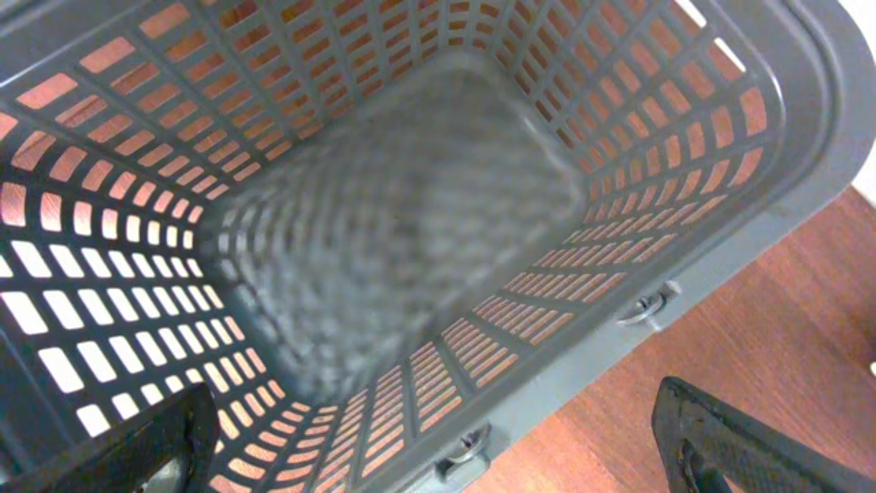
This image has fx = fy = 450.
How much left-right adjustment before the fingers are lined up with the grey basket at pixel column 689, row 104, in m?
0.168m to the right
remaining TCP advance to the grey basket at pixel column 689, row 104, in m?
Approx. 0.239m
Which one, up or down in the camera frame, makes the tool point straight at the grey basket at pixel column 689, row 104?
Up
